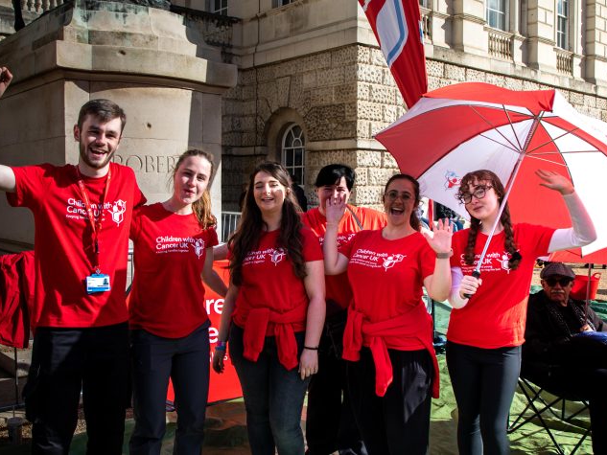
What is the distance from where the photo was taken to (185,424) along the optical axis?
10.9 feet

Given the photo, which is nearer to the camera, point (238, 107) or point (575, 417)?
point (575, 417)

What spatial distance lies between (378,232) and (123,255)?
4.48 ft

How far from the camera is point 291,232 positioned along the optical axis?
11.2 feet

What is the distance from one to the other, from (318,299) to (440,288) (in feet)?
2.10

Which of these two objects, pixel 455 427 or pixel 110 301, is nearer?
pixel 110 301

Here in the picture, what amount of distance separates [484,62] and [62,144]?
1509 cm

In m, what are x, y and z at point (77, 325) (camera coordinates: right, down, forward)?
(-1.05, 0.46, 2.99)

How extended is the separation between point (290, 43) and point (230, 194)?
4861mm

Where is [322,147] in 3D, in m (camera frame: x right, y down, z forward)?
(0.48, -2.03, 16.10)

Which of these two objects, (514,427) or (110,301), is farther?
(514,427)

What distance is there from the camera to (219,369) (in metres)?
3.60

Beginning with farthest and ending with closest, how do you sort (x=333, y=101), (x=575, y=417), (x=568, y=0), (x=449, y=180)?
(x=568, y=0) > (x=333, y=101) > (x=575, y=417) > (x=449, y=180)

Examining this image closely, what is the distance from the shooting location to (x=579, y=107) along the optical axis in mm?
22112

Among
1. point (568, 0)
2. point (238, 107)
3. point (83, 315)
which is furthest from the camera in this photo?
point (568, 0)

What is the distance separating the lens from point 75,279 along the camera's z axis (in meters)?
3.01

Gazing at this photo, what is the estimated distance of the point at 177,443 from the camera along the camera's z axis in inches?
131

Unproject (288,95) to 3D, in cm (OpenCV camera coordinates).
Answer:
(-41, -358, 1729)

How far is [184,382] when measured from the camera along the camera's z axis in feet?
10.9

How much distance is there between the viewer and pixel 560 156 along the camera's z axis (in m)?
3.79

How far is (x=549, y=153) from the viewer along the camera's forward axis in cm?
381

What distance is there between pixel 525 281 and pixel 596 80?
22.1 metres

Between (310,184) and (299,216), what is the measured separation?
13.0 metres
